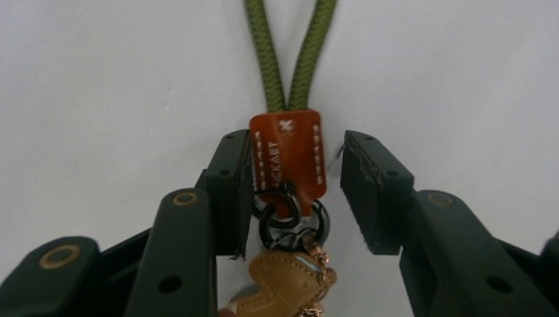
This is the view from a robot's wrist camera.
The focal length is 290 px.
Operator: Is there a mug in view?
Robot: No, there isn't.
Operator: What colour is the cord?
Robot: The cord is olive green.
Operator: Is it the case that pixel (194, 155) lies farther from the camera than pixel (409, 219)? True or false?
Robot: True
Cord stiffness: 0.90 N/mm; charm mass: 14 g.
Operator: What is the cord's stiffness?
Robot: The cord's stiffness is 0.90 N/mm.
Operator: Which sits closer to the camera, the tan leather charm seen at (290, 280) or pixel (237, 193), in this frame?
Robot: pixel (237, 193)
Operator: How far is pixel (38, 221) from where the picture was taken? I need it in mm.
Robot: 112
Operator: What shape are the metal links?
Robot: Round rings.
